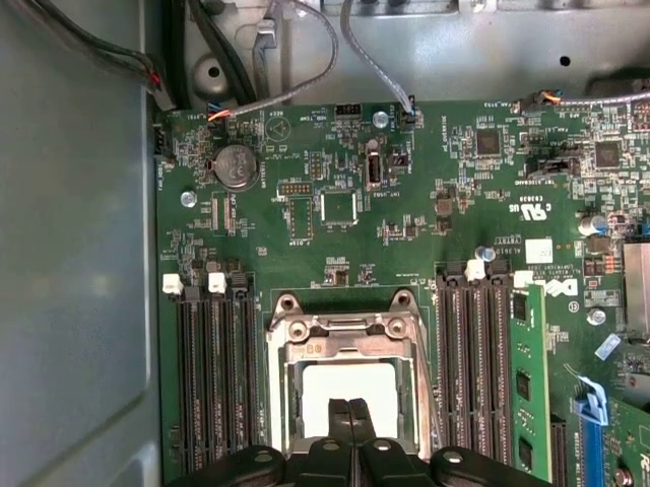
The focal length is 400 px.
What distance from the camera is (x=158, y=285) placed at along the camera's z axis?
0.631 feet

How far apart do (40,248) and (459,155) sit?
174mm

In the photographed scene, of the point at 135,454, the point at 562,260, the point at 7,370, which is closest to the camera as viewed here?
the point at 7,370

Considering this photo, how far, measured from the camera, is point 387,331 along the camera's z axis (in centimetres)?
18.6

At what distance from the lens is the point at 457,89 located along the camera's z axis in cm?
21.0

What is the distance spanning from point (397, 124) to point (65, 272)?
15.3 centimetres

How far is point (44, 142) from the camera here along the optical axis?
4.83 inches

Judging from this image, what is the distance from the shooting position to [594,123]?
0.19m

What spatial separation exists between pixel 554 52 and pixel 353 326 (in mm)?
177

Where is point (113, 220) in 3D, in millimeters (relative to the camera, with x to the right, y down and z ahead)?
(-86, -11, 162)

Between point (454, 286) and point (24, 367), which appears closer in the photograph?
point (24, 367)

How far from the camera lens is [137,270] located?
0.592 feet

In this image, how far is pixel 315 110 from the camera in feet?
0.64

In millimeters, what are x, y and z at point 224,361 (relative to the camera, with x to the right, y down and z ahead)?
(-47, 53, 189)

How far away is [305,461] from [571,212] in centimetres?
17.0

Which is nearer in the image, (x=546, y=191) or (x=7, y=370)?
(x=7, y=370)

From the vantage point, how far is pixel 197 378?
19.1 centimetres

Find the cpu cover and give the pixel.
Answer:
(345, 327)
